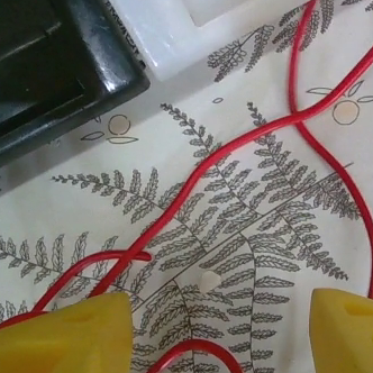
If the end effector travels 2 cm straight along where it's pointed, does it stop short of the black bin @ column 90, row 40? Yes
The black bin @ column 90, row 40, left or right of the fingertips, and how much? 3.1 cm left, more or less.
